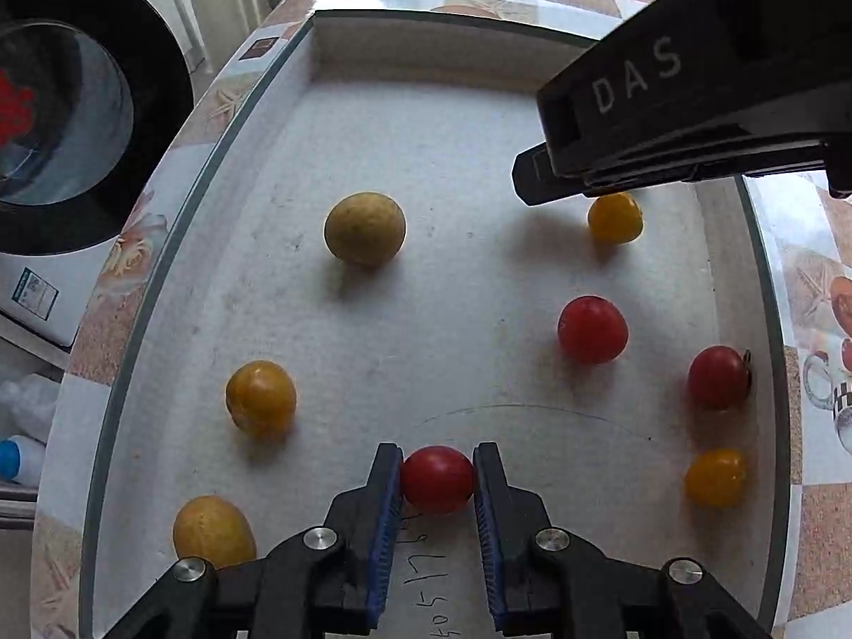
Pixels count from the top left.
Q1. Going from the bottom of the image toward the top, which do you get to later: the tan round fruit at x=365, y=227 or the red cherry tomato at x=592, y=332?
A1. the tan round fruit

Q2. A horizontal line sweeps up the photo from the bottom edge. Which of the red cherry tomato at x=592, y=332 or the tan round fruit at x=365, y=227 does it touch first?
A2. the red cherry tomato

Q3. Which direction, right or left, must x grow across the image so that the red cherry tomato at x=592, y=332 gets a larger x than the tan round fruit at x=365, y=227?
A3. right

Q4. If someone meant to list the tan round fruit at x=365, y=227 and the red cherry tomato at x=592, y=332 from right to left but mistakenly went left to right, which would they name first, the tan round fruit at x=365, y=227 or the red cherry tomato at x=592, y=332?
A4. the tan round fruit

